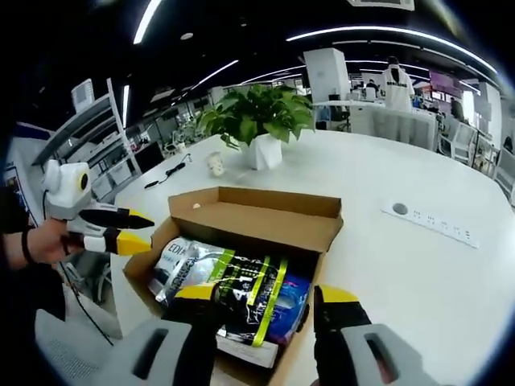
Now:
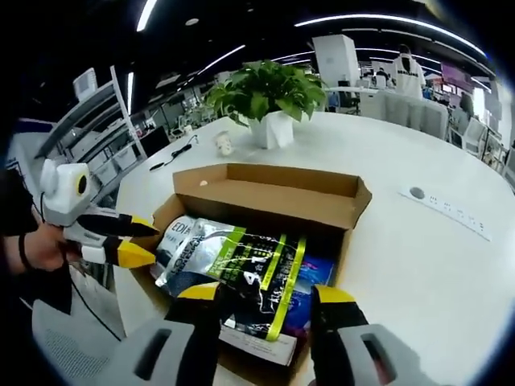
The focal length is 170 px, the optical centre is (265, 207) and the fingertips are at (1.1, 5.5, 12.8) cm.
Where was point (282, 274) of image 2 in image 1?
[265, 292]
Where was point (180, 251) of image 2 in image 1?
[177, 270]
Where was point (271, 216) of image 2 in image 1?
[257, 241]
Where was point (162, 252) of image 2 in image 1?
[160, 270]
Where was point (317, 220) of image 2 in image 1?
[295, 245]
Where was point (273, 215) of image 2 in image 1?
[258, 241]
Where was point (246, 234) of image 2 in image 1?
[235, 257]
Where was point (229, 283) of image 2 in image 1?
[221, 299]
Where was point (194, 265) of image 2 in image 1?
[190, 283]
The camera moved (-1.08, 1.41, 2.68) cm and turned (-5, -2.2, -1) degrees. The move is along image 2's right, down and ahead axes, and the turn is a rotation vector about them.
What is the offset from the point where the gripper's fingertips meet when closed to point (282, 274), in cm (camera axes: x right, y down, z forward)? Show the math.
Match in image 1: (265, 292)
Lens distortion: small
Corrected for the turn = (265, 292) rotated by (5, 2.2, 1) degrees = (270, 274)
Disparity in x = 270 - 282 = -12 px
Pixels from centre = 270 - 265 = 5 px
Depth = (focal length * move right - pixels from centre * move ahead) / disparity = (170 * (-1.08) - 5 * 2.68) / (-12) = (-183.6 - 13.4) / (-12) = -197 / (-12) = 16.4 cm
Right of the camera: about 1.7 cm
Down from the camera: about 6.9 cm
From the fingertips = (right, down, depth) - fingertips = (1.7, 6.9, 16.4) - (1.1, 5.5, 12.8) = (0.6, 1.4, 3.6) cm
Would closing now pinch that exact spot? no
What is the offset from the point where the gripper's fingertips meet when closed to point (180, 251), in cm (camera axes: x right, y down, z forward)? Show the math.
Match in image 1: (177, 270)
Lens distortion: too large to triangulate
Estimated depth: about 20.3 cm
Right of the camera: about -11.4 cm
Down from the camera: about 5.9 cm
From the fingertips = (right, down, depth) - fingertips = (-11.4, 5.9, 20.3) - (1.1, 5.5, 12.8) = (-12.5, 0.4, 7.5) cm
Would closing now pinch that exact spot? no
